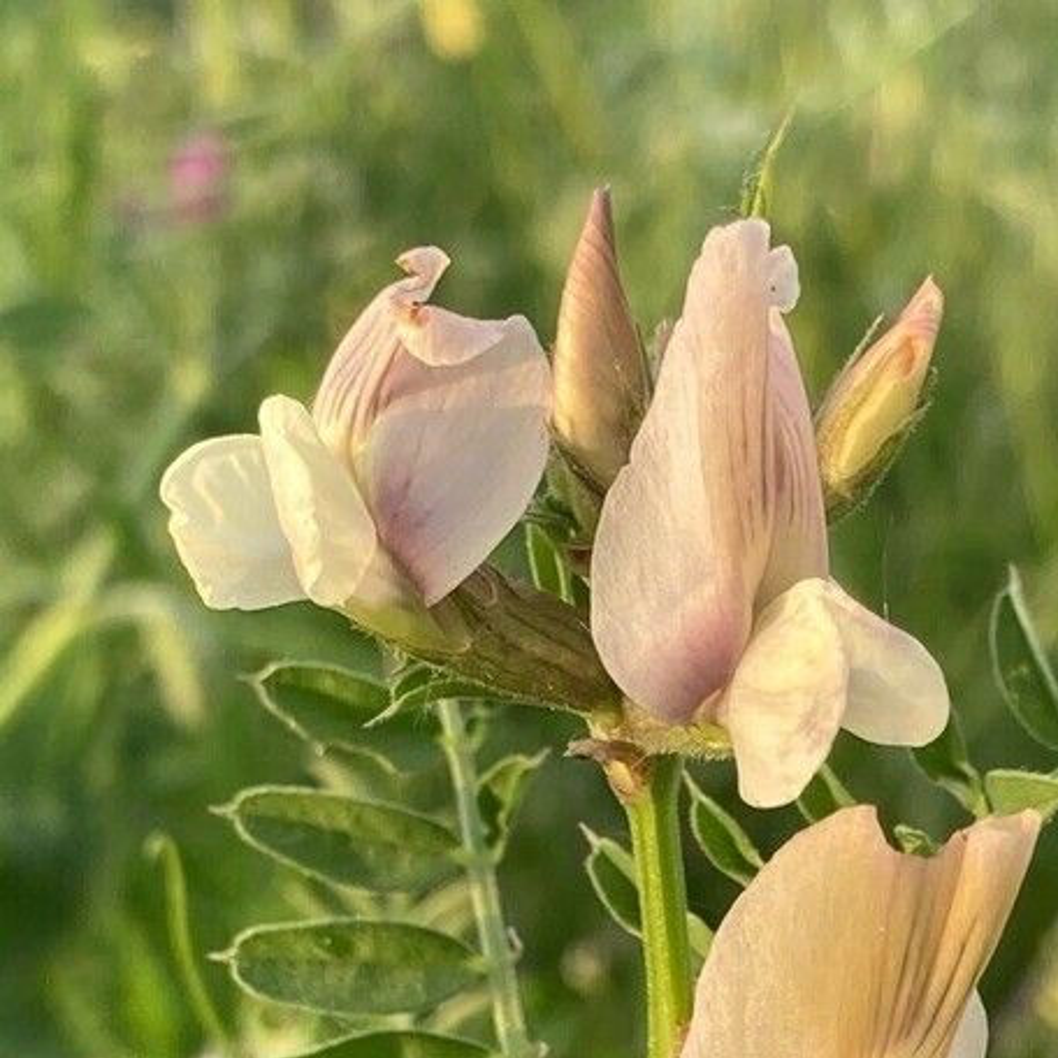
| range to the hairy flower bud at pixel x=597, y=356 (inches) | 5.9 |
